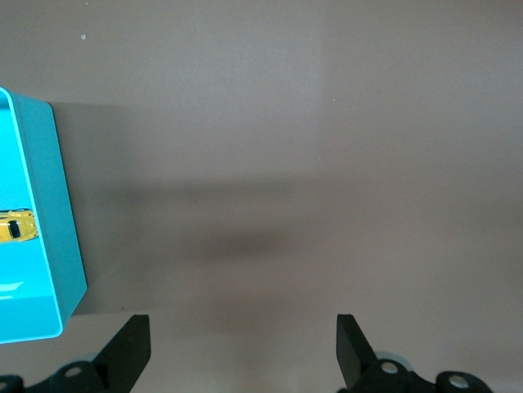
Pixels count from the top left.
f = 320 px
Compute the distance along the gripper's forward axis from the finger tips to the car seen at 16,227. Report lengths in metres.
0.282 metres
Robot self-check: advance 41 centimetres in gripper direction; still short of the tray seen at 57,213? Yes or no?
No
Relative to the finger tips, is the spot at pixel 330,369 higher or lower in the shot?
Lower
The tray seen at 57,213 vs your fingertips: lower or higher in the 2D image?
Higher
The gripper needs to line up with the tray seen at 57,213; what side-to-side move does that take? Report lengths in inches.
Left 10.8 inches
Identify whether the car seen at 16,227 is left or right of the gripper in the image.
Left
